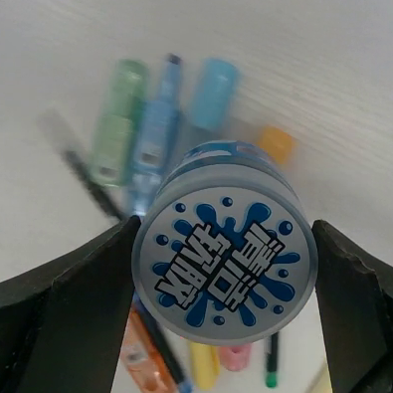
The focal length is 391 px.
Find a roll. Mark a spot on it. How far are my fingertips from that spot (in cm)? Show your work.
Where the fingertips would meet: at (227, 229), depth ≈ 14.9 cm
Roll: at (223, 275), depth ≈ 13.2 cm
Forward = object depth − fingertip depth = 13.2 − 14.9 = -1.7 cm
Right of the fingertips ≈ -0.1 cm
Down from the fingertips ≈ 1.3 cm
Straight-line distance = √(forward² + right² + down²) = √((-1.7)² + (-0.1)² + 1.3²) = 2.1 cm
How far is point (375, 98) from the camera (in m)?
0.260
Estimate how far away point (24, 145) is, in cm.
27.7
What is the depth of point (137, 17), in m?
0.260
